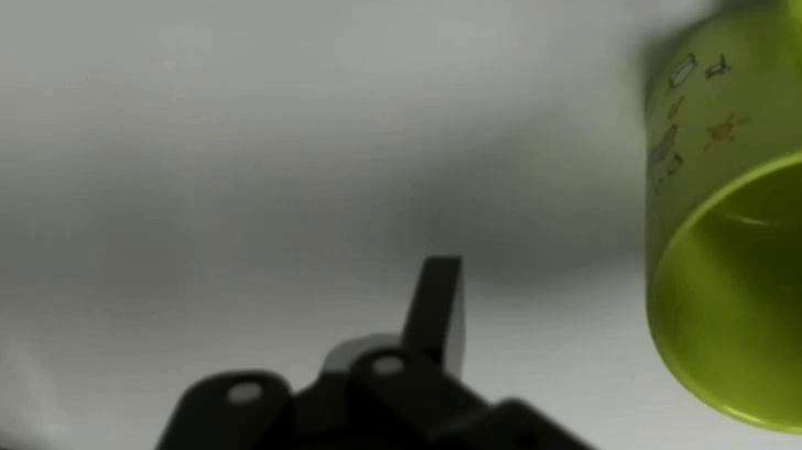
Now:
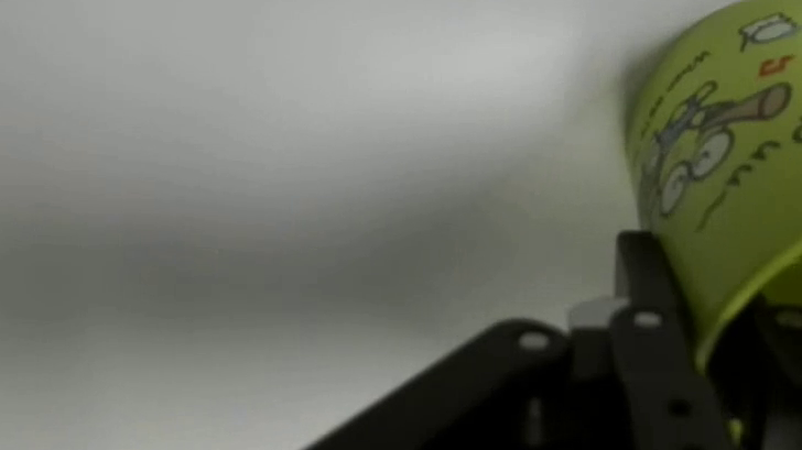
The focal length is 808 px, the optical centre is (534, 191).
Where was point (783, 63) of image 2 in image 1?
moved
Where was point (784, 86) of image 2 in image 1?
moved
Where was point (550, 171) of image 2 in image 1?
hidden
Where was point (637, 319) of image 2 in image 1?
on the gripper
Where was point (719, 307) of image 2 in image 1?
on the gripper
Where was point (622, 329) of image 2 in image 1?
on the gripper
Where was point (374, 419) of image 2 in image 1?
on the gripper
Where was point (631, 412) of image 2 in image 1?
on the gripper
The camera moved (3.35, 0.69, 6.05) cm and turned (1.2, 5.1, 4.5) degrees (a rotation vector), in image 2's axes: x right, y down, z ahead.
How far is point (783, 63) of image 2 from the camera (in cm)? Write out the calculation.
Same point in image 1: it moved, so can't triangulate
Depth by eye ~ 16.0 cm
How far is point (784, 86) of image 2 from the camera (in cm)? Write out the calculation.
Same point in image 1: it moved, so can't triangulate
Depth by eye ~ 15.3 cm
